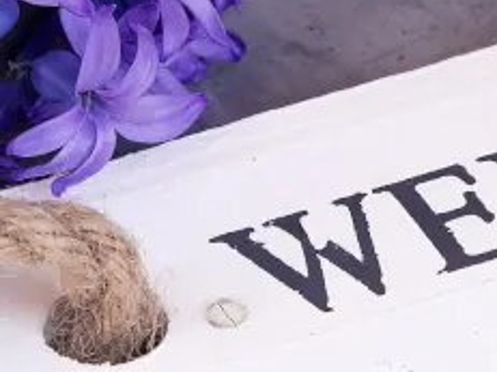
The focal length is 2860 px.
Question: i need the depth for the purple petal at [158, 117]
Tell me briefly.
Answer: I'd estimate 0.511 meters.

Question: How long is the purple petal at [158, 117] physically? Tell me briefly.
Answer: It measures roughly 0.017 meters.

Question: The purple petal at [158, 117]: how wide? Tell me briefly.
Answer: I'd say 0.008 meters.

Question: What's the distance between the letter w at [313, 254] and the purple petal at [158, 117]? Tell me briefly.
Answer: About 0.037 meters.

